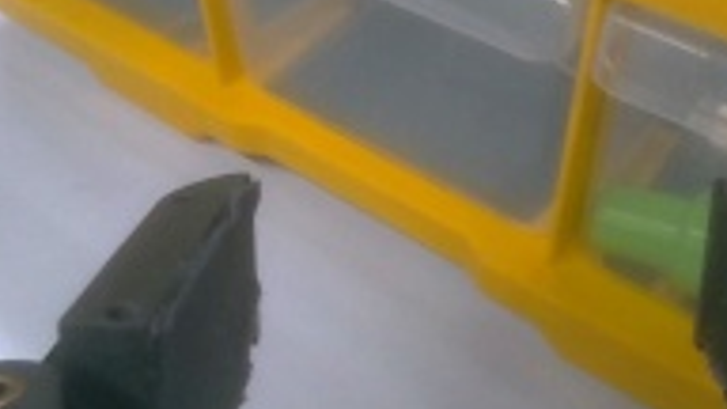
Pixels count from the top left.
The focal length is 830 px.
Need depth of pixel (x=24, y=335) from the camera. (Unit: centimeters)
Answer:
~23.6 centimeters
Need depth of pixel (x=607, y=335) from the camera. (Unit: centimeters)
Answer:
~19.9 centimeters
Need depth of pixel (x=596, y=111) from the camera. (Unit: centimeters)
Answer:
~17.5 centimeters
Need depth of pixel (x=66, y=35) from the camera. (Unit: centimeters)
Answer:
~29.7 centimeters
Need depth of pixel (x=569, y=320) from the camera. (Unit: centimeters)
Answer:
~20.5 centimeters
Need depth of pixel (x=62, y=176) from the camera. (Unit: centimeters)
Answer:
~27.6 centimeters
